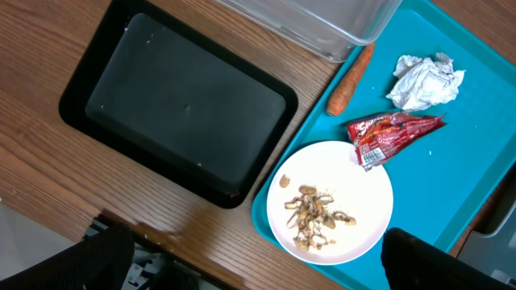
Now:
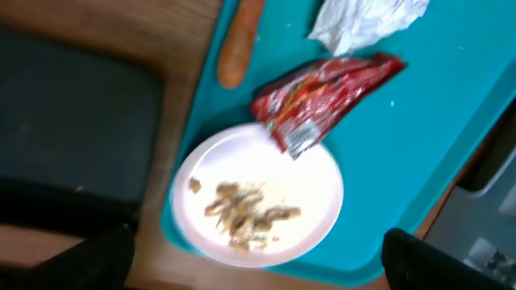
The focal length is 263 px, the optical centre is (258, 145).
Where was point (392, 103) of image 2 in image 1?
[430, 152]
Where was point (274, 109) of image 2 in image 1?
[361, 133]
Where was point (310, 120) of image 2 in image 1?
[379, 148]
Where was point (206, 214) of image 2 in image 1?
[286, 207]
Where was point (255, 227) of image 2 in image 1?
[324, 222]
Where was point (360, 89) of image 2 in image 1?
[414, 134]
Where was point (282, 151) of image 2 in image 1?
[359, 163]
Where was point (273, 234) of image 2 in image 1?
[333, 236]
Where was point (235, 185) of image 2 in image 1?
[314, 187]
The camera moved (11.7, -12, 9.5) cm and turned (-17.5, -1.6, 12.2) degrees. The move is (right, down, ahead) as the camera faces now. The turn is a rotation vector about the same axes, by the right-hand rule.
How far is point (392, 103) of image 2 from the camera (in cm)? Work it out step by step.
In image 1: (430, 152)
Lens distortion: small
Corrected for the turn = (430, 152) rotated by (17.5, 1.6, -12.2) degrees = (440, 28)
Parallax in y = 28 - 103 = -75 px
Pixels from centre = 28 - 145 = -117 px
Depth = (focal length * move down - pixels from centre * move ahead) / parallax = (263 * (-12) - (-117) * 9.5) / (-75) = (-3156 - (-1111.5)) / (-75) = -2044.5 / (-75) = 27.3 cm
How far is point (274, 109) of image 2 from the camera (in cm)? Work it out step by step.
In image 1: (361, 133)
Lens distortion: small
Corrected for the turn = (361, 133) rotated by (17.5, 1.6, -12.2) degrees = (364, 23)
Parallax in x = 364 - 274 = 90 px
Pixels from centre = 364 - 258 = 106 px
Depth = (focal length * move right - pixels from centre * move ahead) / parallax = (263 * 11.7 - 106 * 9.5) / 90 = (3077.1 - 1007) / 90 = 2070.1 / 90 = 23.0 cm
